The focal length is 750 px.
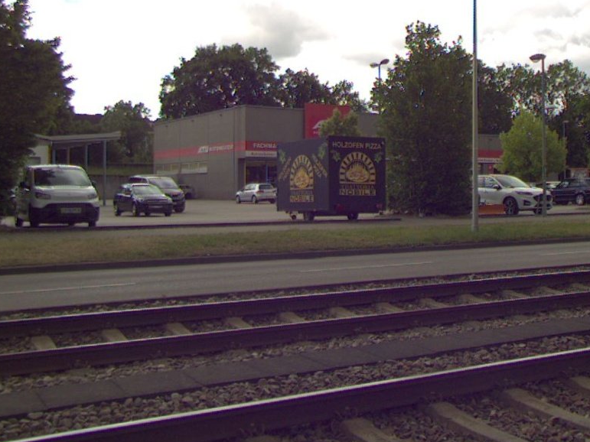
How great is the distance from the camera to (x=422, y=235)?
19.4 metres

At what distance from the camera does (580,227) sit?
22233 mm

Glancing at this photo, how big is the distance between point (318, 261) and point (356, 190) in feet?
34.7

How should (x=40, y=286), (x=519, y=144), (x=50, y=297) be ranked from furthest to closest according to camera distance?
1. (x=519, y=144)
2. (x=40, y=286)
3. (x=50, y=297)

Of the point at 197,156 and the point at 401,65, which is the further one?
the point at 197,156

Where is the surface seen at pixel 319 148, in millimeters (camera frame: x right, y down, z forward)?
(813, -2294, 24569)

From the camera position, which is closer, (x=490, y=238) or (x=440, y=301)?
(x=440, y=301)

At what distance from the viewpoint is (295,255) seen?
53.4ft

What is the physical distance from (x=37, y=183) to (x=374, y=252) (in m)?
9.73

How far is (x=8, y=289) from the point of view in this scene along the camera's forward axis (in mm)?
10872

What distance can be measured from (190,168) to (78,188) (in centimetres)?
5651

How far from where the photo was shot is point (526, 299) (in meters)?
8.34

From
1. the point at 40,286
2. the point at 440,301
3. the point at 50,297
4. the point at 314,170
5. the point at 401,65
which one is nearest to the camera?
the point at 440,301

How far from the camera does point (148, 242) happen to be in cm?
1660

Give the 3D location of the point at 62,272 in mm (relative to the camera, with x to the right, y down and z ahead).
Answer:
(-4060, 857, 13347)

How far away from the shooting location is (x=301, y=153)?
25602 millimetres

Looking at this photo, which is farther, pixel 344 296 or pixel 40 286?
pixel 40 286

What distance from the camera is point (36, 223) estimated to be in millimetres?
19905

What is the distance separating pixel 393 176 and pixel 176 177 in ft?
170

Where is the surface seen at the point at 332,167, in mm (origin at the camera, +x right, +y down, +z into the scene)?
(1241, -1667, 24470)

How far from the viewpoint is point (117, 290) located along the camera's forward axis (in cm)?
1030

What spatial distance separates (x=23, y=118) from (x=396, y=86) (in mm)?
13714

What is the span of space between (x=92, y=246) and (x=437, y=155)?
1512 centimetres
